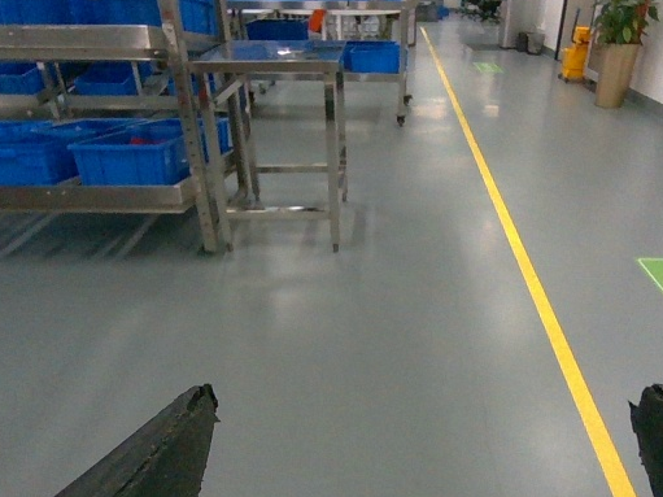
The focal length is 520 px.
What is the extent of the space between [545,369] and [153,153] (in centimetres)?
155.3

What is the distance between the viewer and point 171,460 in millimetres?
81

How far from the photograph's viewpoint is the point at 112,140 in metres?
2.302

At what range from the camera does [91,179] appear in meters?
2.051

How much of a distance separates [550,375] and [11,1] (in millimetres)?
2168

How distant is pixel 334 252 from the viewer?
2.267 m

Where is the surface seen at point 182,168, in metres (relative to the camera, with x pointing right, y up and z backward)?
(-0.591, 0.318, -2.154)

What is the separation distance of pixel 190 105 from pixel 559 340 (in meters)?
1.548

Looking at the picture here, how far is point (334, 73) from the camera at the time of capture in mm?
1919

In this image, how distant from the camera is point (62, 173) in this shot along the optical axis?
218.7 centimetres

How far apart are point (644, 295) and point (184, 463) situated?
2.165 meters

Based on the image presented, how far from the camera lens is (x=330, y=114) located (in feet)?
6.469

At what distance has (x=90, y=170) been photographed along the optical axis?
2.037 meters

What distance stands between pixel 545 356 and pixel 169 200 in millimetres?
1456

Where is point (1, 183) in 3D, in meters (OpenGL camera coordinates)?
(-1.266, 0.246, -2.131)

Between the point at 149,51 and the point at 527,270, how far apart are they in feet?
5.258

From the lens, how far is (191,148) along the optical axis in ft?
6.803

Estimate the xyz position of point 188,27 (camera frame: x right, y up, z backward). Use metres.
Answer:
(-0.584, 0.910, -2.262)
